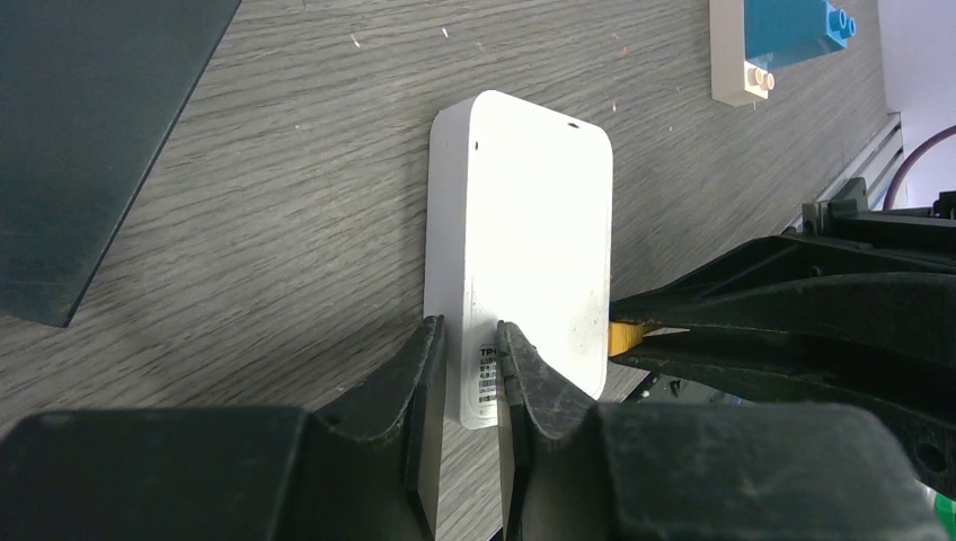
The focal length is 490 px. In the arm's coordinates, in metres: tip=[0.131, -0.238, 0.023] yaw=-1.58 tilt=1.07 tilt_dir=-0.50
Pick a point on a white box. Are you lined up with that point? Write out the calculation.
White box: pixel (519, 160)
Going straight down, the gripper lands at: (469, 332)
Offset right in the picture ~ 0.014 m
Offset up in the picture ~ 0.053 m
Picture right, in the arm's axes = (cos(yaw), sin(yaw)) = (cos(-1.58), sin(-1.58)) = (-0.009, -1.000)
Picture up, in the arm's axes = (-sin(yaw), cos(yaw)) = (1.000, -0.009)
Move = offset right * picture right + offset up * picture up = 0.014 * (-0.009, -1.000) + 0.053 * (1.000, -0.009) = (0.053, -0.014) m
Goal = tip + move = (0.131, -0.238) + (0.053, -0.014) = (0.184, -0.252) m
Distance to move = sqrt(0.053**2 + (-0.014)**2) = 0.055 m
Lined up (within 0.02 m)? 0.055 >= 0.02, so no
